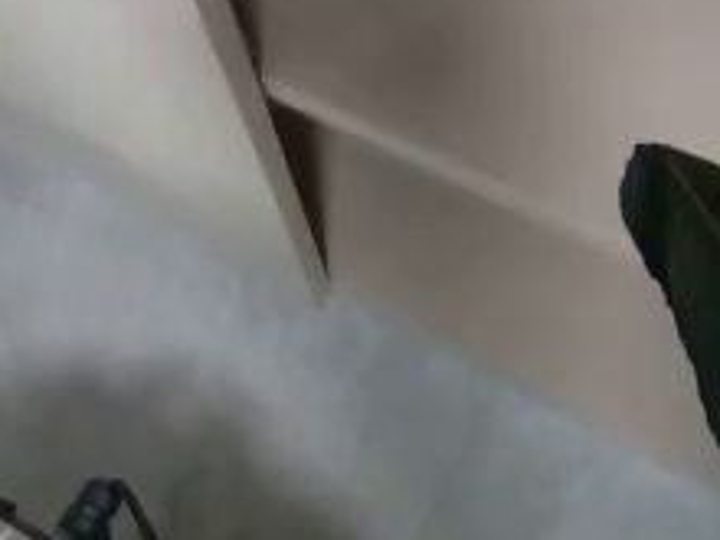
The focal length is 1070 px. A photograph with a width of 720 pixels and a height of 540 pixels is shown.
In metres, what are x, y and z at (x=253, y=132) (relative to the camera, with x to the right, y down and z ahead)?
(-0.051, -0.066, 0.514)

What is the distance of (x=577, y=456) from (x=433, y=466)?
102 millimetres

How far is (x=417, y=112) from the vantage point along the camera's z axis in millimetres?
491

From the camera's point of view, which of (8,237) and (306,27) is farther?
(8,237)

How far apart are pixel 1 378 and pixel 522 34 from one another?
58.4 centimetres

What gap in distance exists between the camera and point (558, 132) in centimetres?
48.2

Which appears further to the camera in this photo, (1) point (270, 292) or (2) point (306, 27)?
(1) point (270, 292)

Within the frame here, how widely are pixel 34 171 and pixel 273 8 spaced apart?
50.8 centimetres

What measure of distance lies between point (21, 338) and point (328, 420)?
0.275m

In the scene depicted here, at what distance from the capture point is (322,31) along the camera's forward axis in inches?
20.00

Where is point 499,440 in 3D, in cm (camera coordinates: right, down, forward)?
(9.9, 12.5, 84.4)

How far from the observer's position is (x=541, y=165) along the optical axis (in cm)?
47.8

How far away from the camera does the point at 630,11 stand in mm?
498

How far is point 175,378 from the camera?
88.2 cm

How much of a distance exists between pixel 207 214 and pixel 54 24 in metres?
0.244

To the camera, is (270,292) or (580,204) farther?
(270,292)

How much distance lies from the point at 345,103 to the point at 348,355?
0.406 meters

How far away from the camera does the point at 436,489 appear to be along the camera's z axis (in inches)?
32.95

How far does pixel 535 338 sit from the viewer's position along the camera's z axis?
738 millimetres

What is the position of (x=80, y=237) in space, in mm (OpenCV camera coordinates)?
(-247, -28, 927)

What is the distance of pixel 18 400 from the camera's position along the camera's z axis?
888 mm
